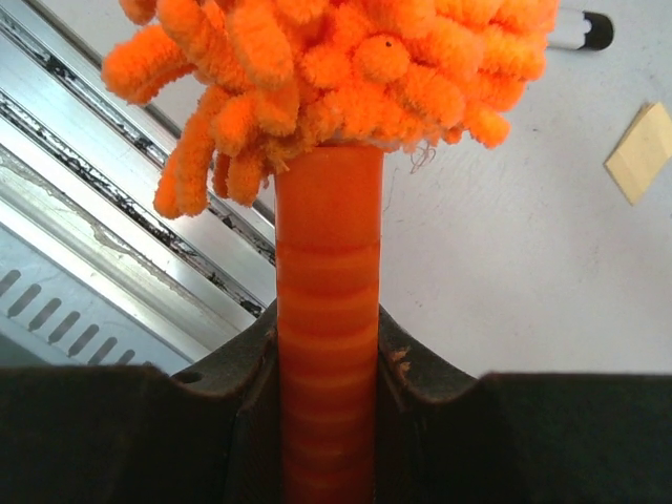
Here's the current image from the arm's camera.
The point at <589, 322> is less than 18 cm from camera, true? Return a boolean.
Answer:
false
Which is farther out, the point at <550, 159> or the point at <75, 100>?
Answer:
the point at <550, 159>
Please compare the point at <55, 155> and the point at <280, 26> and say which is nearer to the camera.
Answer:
the point at <280, 26>
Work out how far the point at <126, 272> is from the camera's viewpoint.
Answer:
21.6 cm
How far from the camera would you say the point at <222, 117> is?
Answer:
7.0 cm
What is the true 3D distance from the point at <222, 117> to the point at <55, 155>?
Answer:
18.3 cm
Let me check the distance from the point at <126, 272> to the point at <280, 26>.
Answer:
18.6 cm
